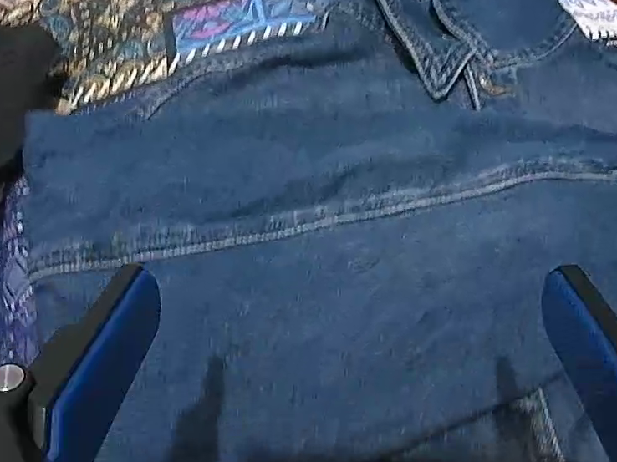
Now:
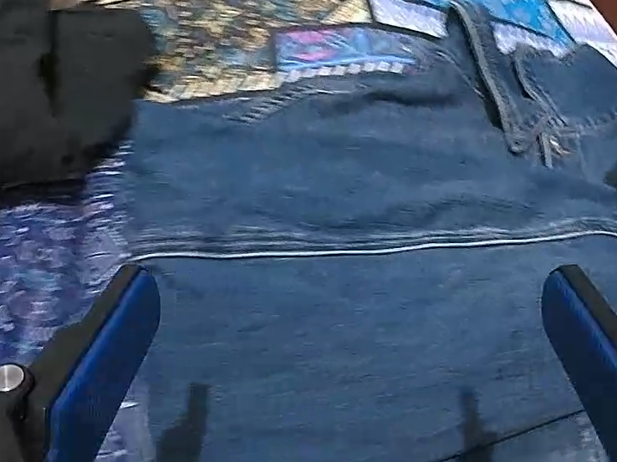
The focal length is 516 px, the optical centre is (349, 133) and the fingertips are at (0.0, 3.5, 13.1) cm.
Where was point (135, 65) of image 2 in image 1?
[38, 78]
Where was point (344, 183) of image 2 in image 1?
[239, 164]
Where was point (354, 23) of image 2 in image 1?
out of view
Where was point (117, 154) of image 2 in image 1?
[24, 173]
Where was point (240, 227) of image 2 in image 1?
[128, 230]
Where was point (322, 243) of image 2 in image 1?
[213, 235]
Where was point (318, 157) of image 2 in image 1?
[212, 140]
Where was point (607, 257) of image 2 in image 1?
[554, 205]
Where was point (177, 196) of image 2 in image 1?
[70, 207]
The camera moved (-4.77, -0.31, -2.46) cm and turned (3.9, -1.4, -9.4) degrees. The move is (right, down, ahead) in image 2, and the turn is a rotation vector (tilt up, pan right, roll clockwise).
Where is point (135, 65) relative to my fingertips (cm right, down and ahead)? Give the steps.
In image 1: (38, 78)
Lens distortion: too large to triangulate
Depth by eye ≈ 32.9 cm
Right of the camera ≈ -14.6 cm
Down from the camera ≈ -4.7 cm
Offset = (right, down, depth) − fingertips = (-14.6, -4.7, 32.9) − (0.0, 3.5, 13.1) = (-14.6, -8.2, 19.8) cm
Would the fingertips close on that exact spot? no
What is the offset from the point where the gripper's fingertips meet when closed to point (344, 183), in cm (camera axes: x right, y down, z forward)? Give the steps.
In image 1: (239, 164)
Lens distortion: small
Corrected for the turn = (239, 164) rotated by (-3.9, 1.4, 9.4) degrees = (245, 182)
Shift in x = 245 − 344 = -99 px
Pixels from centre = 245 − 349 = -104 px
Depth = (focal length × move right − pixels from centre × move ahead) / shift = (516 × (-4.77) − (-104) × (-2.46)) / (-99) = (-2461.32 − 255.84) / (-99) = -2717.16 / (-99) = 27.4 cm
Right of the camera = (x − centre x) × depth / focal length = (344 − 349) × 27.4 / 516 = -0.3 cm
Down from the camera = (y − centre y) × depth / focal length = (183 − 133) × 27.4 / 516 = 2.7 cm
Offset = (right, down, depth) − fingertips = (-0.3, 2.7, 27.4) − (0.0, 3.5, 13.1) = (-0.3, -0.8, 14.3) cm
Would the fingertips close on that exact spot? no
